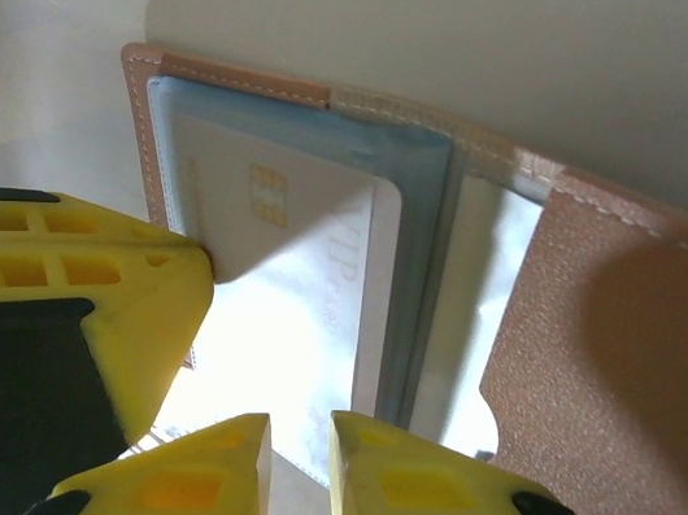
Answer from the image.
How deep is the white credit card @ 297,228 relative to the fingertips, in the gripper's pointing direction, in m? About 0.018 metres
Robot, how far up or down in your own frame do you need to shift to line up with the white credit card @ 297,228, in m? 0.034 metres up
